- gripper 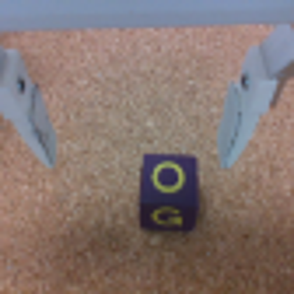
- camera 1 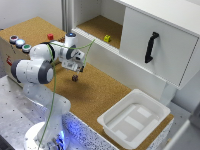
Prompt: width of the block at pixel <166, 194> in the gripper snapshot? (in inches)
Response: approx. 1.3 in

